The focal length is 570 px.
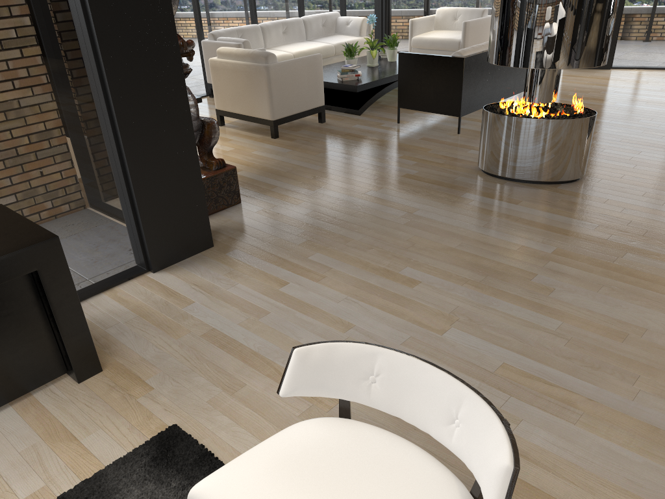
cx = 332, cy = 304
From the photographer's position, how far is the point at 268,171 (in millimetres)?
5314

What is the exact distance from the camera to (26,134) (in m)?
2.97

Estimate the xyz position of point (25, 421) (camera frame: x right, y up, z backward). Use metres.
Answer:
(-1.38, -0.52, -2.57)

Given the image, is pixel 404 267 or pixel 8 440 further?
pixel 404 267

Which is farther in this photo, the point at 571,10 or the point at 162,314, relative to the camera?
the point at 571,10

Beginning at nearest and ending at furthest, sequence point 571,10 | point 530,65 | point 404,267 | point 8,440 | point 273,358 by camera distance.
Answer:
point 8,440 → point 273,358 → point 404,267 → point 571,10 → point 530,65

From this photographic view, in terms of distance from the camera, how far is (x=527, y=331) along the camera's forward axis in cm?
298

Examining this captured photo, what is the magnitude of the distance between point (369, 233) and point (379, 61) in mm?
4852

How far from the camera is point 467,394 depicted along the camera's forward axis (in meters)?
1.60

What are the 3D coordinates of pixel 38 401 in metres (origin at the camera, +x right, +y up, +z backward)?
(-1.37, -0.45, -2.68)

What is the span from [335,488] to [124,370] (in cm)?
164

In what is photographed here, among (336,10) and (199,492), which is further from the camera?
(336,10)

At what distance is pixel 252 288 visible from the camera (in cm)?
348

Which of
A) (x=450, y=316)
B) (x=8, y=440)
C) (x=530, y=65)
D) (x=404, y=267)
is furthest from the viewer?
(x=530, y=65)

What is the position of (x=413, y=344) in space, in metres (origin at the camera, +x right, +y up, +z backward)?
(0.41, -0.20, -2.93)

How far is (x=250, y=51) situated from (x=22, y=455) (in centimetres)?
491

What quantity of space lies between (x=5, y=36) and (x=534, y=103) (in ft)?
12.0

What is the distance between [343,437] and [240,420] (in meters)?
0.85

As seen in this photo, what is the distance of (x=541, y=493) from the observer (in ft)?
6.92

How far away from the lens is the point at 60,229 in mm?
3266

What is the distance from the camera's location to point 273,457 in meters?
1.72

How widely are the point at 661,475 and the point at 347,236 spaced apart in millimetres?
2479

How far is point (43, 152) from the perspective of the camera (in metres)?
3.06
